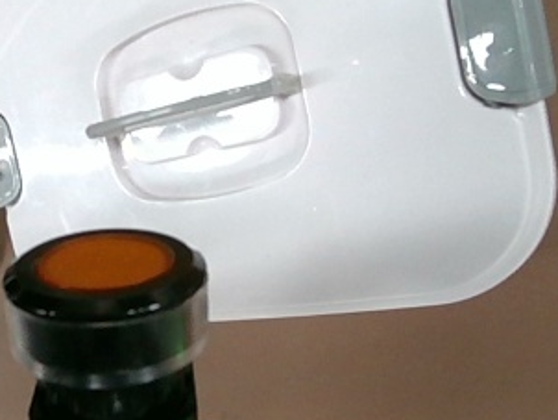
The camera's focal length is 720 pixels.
1. the depth at the orange cap at (104, 271)? Give it in mm. Digits only.
122
2. What distance is the surface at (359, 74) from the camera at? Give it in mm. Digits only.
346
3. What distance separates the surface at (298, 284) from the camera? Give it in mm. Digits only.
381
4. Work out whether the surface at (76, 213) or the surface at (501, 221) is the more distant one.
surface at (76, 213)
